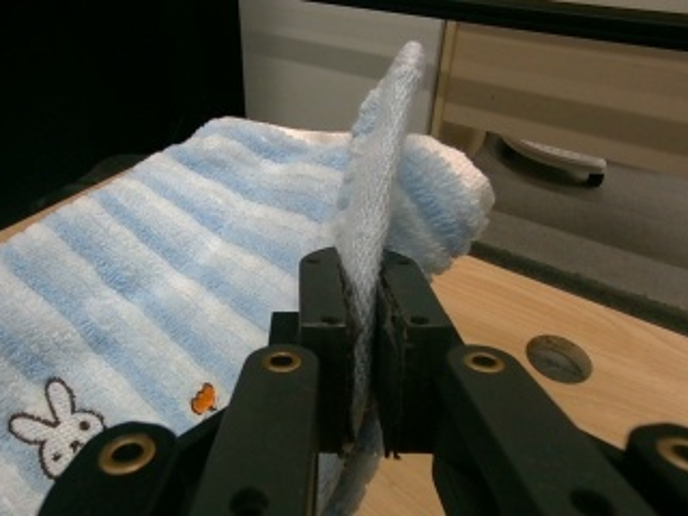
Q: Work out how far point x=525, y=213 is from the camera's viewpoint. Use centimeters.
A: 157.7
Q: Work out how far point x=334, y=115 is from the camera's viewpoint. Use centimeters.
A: 155.5
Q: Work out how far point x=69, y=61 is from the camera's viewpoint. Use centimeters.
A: 129.2
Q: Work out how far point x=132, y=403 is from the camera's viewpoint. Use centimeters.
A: 11.8
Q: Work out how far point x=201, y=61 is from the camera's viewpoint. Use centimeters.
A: 130.8
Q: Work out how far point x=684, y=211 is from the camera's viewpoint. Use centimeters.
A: 161.4
